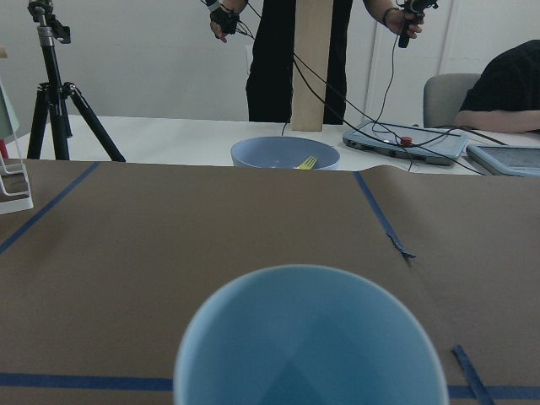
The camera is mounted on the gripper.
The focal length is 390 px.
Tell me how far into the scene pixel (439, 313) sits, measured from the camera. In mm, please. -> The camera is 326 millimetres from pixel (439, 313).
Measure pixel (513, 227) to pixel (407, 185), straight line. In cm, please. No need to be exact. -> Straight line: 15 centimetres.
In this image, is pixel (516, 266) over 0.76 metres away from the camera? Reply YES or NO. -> NO
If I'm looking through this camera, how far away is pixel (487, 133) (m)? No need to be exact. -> 1.22 metres.
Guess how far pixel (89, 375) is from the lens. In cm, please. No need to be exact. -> Looks like 26 centimetres.
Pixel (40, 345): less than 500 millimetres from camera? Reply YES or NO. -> YES
